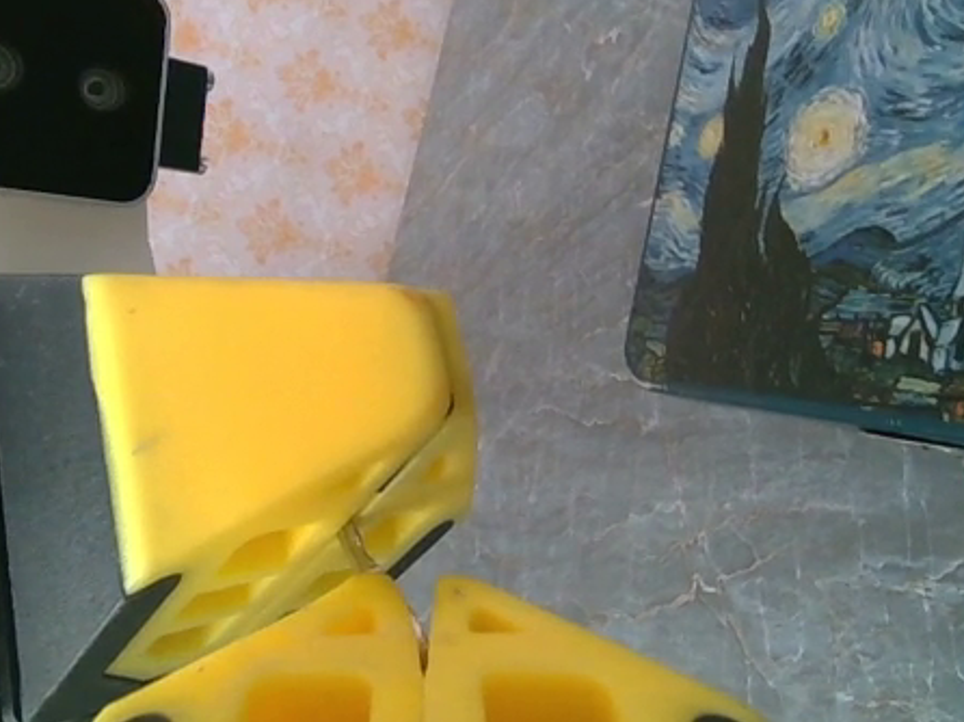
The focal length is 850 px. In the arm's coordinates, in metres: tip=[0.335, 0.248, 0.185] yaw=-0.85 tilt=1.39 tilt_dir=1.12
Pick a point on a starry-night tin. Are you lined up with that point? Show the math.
Starry-night tin: pixel (895, 161)
Spot straight below the gripper: (433, 622)
Error right in the image ≈ 0.024 m
Error up in the image ≈ 0.095 m
Image right, in the arm's axes = (cos(yaw), sin(yaw)) = (cos(-0.85), sin(-0.85)) = (0.660, -0.751)
Image up, in the arm's axes = (-sin(yaw), cos(yaw)) = (0.751, 0.660)
Move = error right × image right + error up × image up = 0.024 × (0.660, -0.751) + 0.095 × (0.751, 0.660) = (0.087, 0.045) m
Goal = tip + move = (0.335, 0.248) + (0.087, 0.045) = (0.422, 0.293) m
Distance to move = √(0.087² + 0.045²) = 0.098 m
Lined up (within 0.02 m)? 0.098 ≥ 0.02, so no
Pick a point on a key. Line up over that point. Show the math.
Key: pixel (364, 545)
Spot straight below the gripper: (433, 622)
Error right in the image ≈ -0.005 m
Error up in the image ≈ 0.010 m
Image right, in the arm's axes = (cos(yaw), sin(yaw)) = (cos(-0.85), sin(-0.85)) = (0.660, -0.751)
Image up, in the arm's axes = (-sin(yaw), cos(yaw)) = (0.751, 0.660)
Move = error right × image right + error up × image up = -0.005 × (0.660, -0.751) + 0.010 × (0.751, 0.660) = (0.004, 0.010) m
Goal = tip + move = (0.335, 0.248) + (0.004, 0.010) = (0.339, 0.258) m
Distance to move = √(0.004² + 0.010²) = 0.011 m
Lined up already (within 0.02 m)? 0.011 < 0.02, so yes
